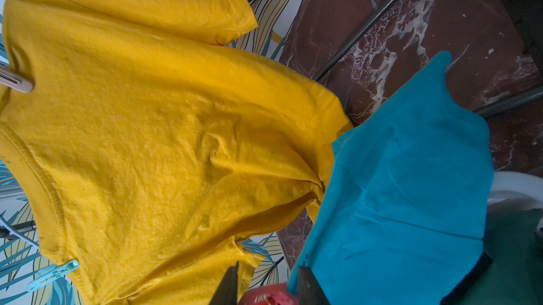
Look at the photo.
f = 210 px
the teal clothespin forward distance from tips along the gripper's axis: 0.120 m
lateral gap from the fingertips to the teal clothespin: 0.284 m left
